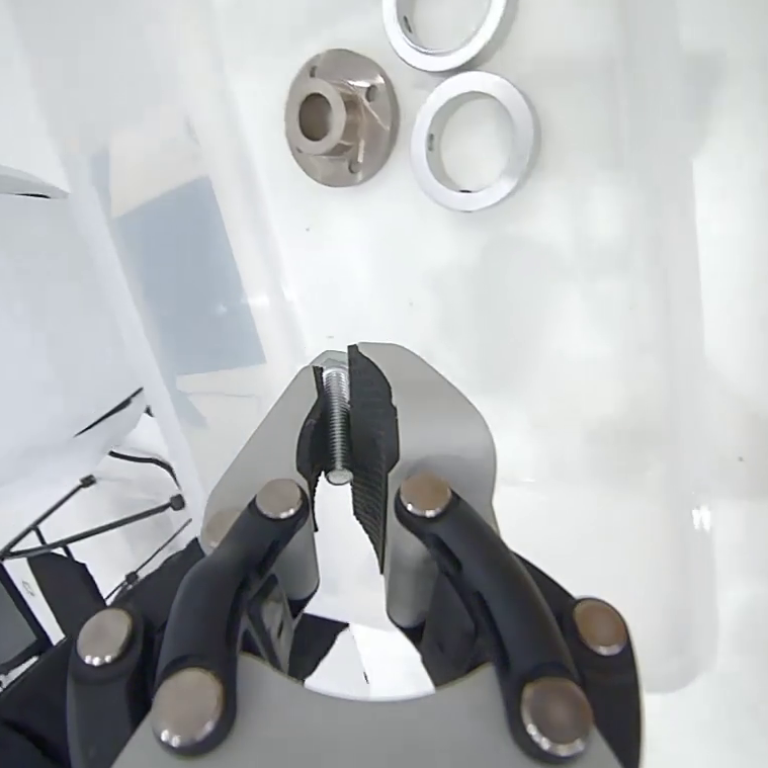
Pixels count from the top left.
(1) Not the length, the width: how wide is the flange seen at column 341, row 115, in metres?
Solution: Approximately 0.049 metres.
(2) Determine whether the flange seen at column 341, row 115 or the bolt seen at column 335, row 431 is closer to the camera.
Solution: The bolt.
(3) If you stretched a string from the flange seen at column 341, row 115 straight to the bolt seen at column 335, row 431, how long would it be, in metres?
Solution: Approximately 0.139 metres.
